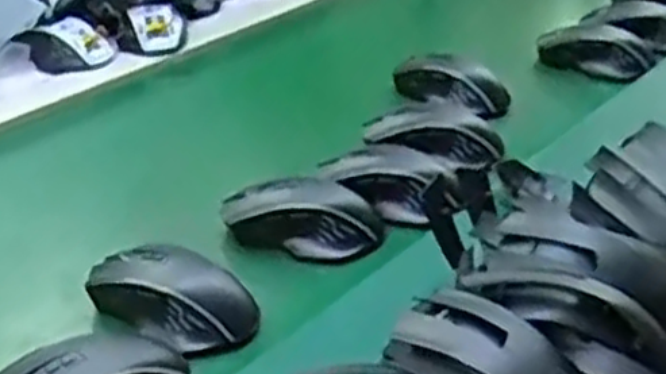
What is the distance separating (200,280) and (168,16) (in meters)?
0.528

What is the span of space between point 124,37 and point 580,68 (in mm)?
490

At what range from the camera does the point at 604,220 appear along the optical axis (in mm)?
653

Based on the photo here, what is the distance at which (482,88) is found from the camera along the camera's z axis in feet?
3.029

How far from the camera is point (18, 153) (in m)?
0.925

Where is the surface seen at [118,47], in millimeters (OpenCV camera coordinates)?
(-232, -150, 1022)

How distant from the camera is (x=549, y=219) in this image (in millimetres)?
580

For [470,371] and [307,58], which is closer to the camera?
[470,371]

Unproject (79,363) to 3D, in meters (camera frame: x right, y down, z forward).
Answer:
(-0.141, 0.098, 0.518)

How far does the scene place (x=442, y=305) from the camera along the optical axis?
50.7 centimetres

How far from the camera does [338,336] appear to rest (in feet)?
1.894

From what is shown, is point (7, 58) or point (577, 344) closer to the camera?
point (577, 344)

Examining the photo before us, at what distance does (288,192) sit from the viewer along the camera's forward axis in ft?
2.276

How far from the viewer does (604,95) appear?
1.029m

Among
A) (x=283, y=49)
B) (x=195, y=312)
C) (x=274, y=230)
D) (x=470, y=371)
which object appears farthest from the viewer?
(x=283, y=49)

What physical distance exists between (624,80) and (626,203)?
1.296ft

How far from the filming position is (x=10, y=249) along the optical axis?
0.924 meters

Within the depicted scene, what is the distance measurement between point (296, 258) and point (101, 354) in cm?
19.8

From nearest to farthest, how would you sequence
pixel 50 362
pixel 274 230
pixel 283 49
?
pixel 50 362
pixel 274 230
pixel 283 49

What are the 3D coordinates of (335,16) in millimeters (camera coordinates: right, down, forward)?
(4, -299, 1678)

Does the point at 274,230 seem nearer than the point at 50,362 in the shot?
No

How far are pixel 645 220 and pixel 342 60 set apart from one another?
3.891 ft

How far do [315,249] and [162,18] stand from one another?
463mm
